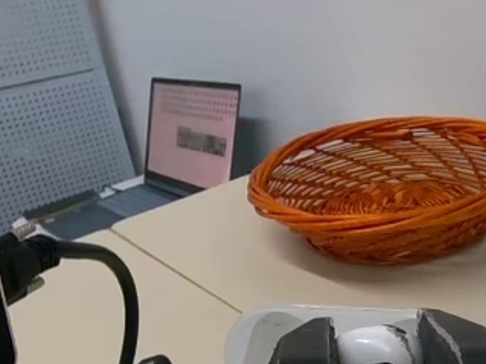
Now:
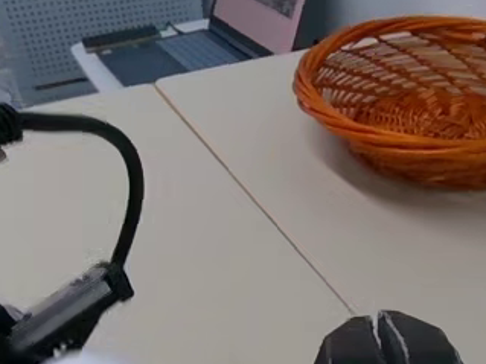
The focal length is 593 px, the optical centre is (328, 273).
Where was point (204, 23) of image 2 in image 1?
[140, 179]
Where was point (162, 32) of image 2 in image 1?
[101, 194]
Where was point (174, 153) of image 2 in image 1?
[145, 280]
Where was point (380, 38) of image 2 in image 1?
[316, 149]
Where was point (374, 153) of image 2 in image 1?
[339, 240]
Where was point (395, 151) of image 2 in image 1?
[359, 233]
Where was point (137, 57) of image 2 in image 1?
[81, 219]
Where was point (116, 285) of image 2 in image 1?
moved
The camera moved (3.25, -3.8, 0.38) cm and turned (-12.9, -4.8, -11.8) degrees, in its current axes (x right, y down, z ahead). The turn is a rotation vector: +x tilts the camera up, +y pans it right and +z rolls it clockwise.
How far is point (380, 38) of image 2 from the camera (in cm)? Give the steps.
Match in image 1: (316, 149)
Lens distortion: small
With the camera's turn undone = (316, 149) rotated by (12.9, 4.8, 11.8) degrees = (409, 6)
Shift in y = 6 − 38 = -32 px
Pixels from centre = 6 − 273 = -267 px
Depth = (focal length × move down − pixels from centre × move ahead) ÷ shift = (593 × (-3.8) − (-267) × 0.38) ÷ (-32) = (-2253.4 − (-101.46)) ÷ (-32) = -2151.94 ÷ (-32) = 67.2 cm
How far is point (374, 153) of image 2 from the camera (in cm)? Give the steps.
Match in image 1: (339, 240)
Lens distortion: small
With the camera's turn undone = (339, 240) rotated by (12.9, 4.8, 11.8) degrees = (411, 111)
Shift in y = 111 − 153 = -42 px
Pixels from centre = 111 − 273 = -162 px
Depth = (focal length × move down − pixels from centre × move ahead) ÷ shift = (593 × (-3.8) − (-162) × 0.38) ÷ (-42) = (-2253.4 − (-61.56)) ÷ (-42) = -2191.84 ÷ (-42) = 52.2 cm
